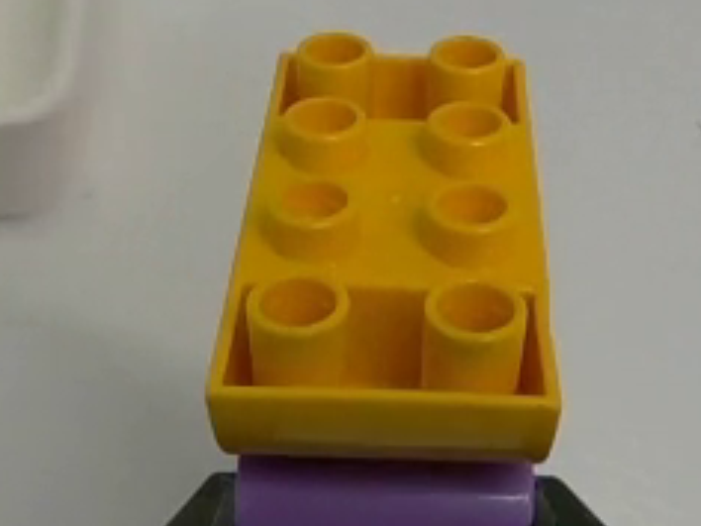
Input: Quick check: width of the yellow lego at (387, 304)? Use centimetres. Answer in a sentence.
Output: It's about 3.0 cm across.
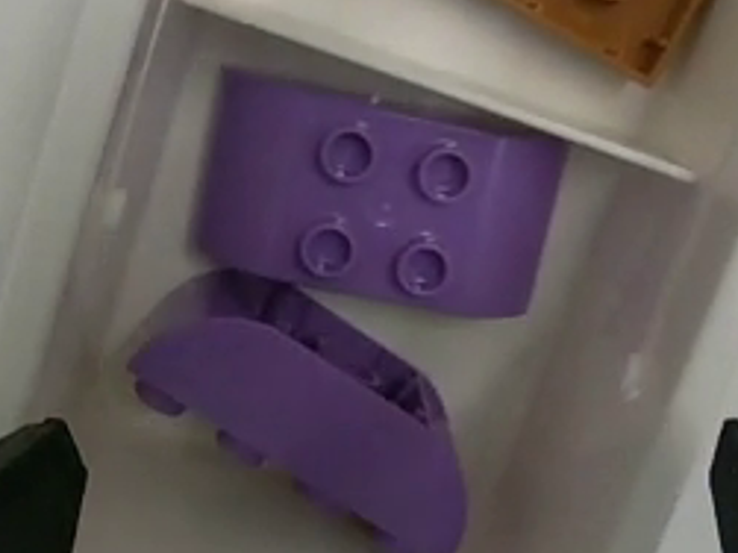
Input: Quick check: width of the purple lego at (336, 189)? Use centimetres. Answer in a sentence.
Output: It's about 3.1 cm across.
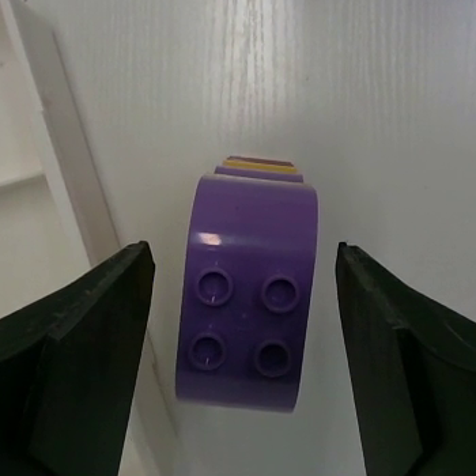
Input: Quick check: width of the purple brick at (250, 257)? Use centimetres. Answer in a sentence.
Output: It's about 3.1 cm across.
